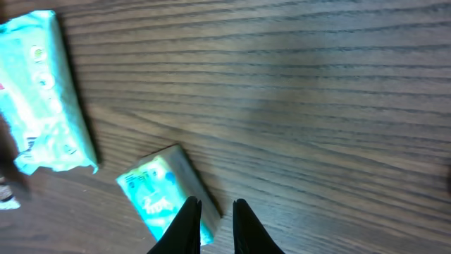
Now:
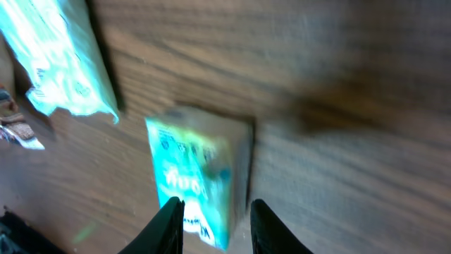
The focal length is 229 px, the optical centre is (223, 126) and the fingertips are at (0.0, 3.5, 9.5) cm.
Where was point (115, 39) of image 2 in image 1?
[96, 112]
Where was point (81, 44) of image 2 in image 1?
[72, 118]
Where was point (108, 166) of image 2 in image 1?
[83, 213]
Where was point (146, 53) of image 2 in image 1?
[119, 120]
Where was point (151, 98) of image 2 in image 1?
[124, 151]
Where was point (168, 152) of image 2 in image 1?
[135, 189]
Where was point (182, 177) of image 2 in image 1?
[154, 202]
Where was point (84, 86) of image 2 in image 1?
[70, 147]
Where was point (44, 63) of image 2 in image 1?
[37, 133]
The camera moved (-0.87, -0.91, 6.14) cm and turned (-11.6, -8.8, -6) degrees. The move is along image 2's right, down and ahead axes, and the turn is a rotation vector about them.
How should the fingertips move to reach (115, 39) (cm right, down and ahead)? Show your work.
Match in image 1: (96, 112)
Lens distortion: small
With the camera's turn undone = (96, 112) rotated by (11.6, 8.8, 6) degrees = (139, 56)
Parallax in x = 139 - 115 = 24 px
Pixels from centre = 139 - 223 = -84 px
Depth = (focal length * move right - pixels from centre * move ahead) / parallax = (229 * (-0.87) - (-84) * 6.14) / 24 = (-199.23 - (-515.76)) / 24 = 316.53 / 24 = 13.2 cm
Right of the camera = (x - centre x) * depth / focal length = (115 - 223) * 13.2 / 229 = -6.2 cm
Down from the camera = (y - centre y) * depth / focal length = (39 - 126) * 13.2 / 229 = -5.0 cm
From the fingertips = (right, down, depth) - fingertips = (-6.2, -5.0, 13.2) - (0.0, 3.5, 9.5) = (-6.2, -8.5, 3.7) cm
Would the fingertips close on that exact spot? no
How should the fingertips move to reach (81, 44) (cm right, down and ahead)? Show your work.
Match in image 1: (72, 118)
Lens distortion: small
With the camera's turn undone = (72, 118) rotated by (11.6, 8.8, 6) degrees = (118, 60)
Parallax in x = 118 - 81 = 37 px
Pixels from centre = 118 - 223 = -105 px
Depth = (focal length * move right - pixels from centre * move ahead) / parallax = (229 * (-0.87) - (-105) * 6.14) / 37 = (-199.23 - (-644.7)) / 37 = 445.47 / 37 = 12.0 cm
Right of the camera = (x - centre x) * depth / focal length = (81 - 223) * 12.0 / 229 = -7.4 cm
Down from the camera = (y - centre y) * depth / focal length = (44 - 126) * 12.0 / 229 = -4.3 cm
From the fingertips = (right, down, depth) - fingertips = (-7.4, -4.3, 12.0) - (0.0, 3.5, 9.5) = (-7.4, -7.8, 2.5) cm
Would the fingertips close on that exact spot? no
